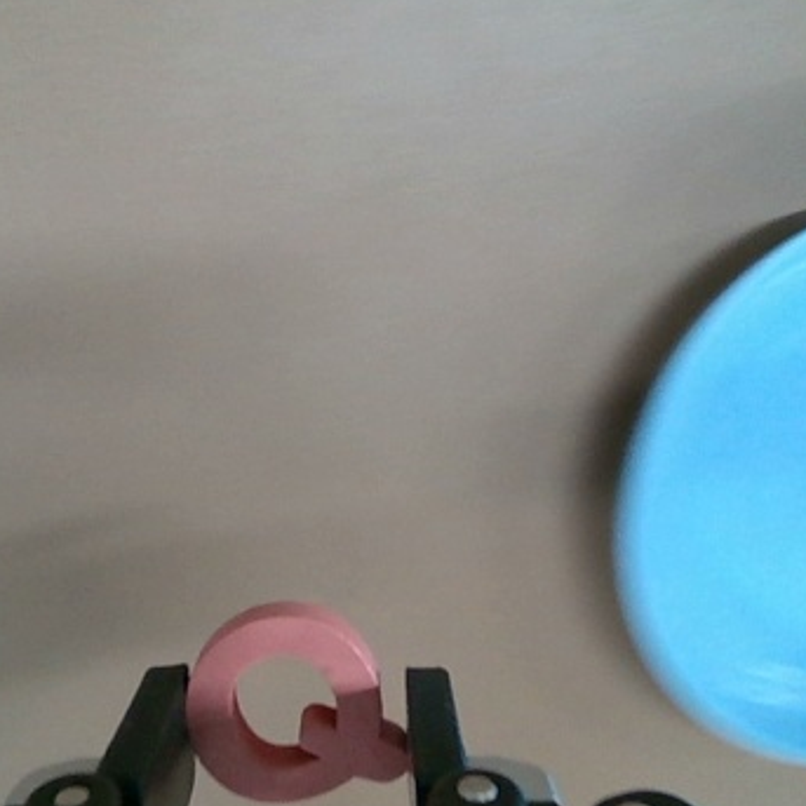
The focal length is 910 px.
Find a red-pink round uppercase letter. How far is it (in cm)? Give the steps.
Pixel: (346, 743)
Endpoints: (189, 722), (380, 680)
Apparent size = sqrt((380 - 189)**2 + (722 - 680)**2) = 196 px
Real size ~ 3.2 cm
Depth = focal length * real size / apparent size = 910 * 3.2 / 196 = 14.9 cm
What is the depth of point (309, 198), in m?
0.268
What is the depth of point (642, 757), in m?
0.330
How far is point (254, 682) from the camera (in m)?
0.299
